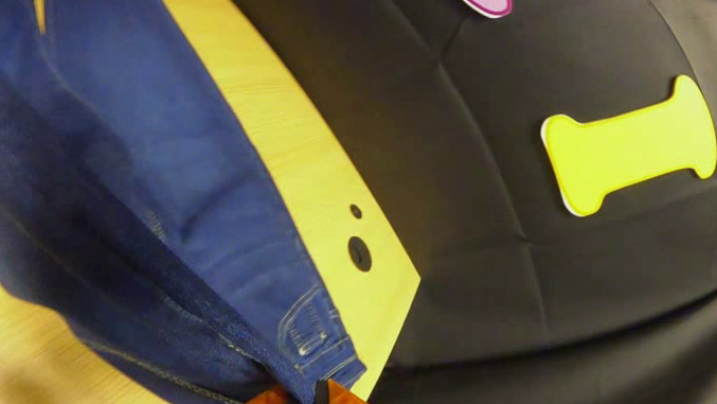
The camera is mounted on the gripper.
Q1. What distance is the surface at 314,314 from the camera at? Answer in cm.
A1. It's roughly 31.0cm from the lens.

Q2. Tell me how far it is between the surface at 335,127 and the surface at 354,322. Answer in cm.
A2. Best guess: 32.2cm.

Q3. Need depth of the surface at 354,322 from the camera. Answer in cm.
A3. Somewhere near 37.1cm.

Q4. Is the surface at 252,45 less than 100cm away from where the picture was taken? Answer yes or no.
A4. yes

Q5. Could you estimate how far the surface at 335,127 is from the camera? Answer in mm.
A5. 510mm from the camera.

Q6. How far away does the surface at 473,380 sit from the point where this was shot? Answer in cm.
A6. That's 55.3cm.

